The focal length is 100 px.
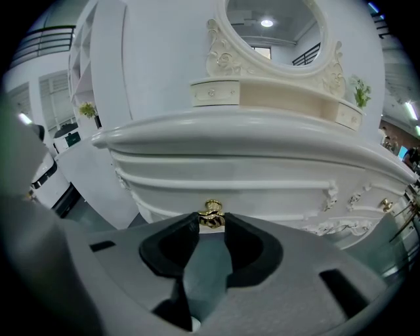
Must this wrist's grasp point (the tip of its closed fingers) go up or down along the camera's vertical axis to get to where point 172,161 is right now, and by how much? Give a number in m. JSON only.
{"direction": "up", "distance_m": 0.056}

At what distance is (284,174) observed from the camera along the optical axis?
0.311 ft

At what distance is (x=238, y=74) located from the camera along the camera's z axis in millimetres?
307

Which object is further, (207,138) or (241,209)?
(241,209)

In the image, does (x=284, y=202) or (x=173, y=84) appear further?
(x=173, y=84)

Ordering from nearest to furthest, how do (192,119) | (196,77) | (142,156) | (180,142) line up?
(192,119), (180,142), (142,156), (196,77)

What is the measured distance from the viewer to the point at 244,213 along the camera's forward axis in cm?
11.9

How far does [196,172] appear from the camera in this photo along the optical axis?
0.105 meters

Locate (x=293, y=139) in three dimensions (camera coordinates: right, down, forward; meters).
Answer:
(0.054, -0.017, 0.053)

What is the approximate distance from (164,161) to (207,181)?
54 millimetres

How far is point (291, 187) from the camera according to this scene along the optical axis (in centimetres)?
9.8

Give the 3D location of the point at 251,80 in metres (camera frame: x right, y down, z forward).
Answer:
(0.126, -0.263, 0.238)

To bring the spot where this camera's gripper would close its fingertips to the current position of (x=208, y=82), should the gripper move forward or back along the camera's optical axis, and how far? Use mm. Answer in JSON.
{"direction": "forward", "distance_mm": 160}

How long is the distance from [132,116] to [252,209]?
941 mm

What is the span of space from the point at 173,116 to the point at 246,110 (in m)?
0.053

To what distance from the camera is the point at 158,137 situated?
7.9 centimetres

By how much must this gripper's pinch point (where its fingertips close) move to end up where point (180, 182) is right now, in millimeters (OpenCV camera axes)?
(-29, -32, 5)

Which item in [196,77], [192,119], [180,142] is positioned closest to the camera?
[192,119]

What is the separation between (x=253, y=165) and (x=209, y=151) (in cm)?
4.7

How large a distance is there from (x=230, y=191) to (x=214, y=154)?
49mm

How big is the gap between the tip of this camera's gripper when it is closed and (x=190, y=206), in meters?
0.025

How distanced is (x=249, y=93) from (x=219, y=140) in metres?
0.344

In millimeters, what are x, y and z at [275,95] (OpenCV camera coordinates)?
(236, -257, 281)

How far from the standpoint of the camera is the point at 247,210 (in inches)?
4.68

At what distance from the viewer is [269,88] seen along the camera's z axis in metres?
0.256

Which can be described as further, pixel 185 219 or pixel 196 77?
pixel 196 77

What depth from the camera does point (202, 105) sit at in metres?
0.325
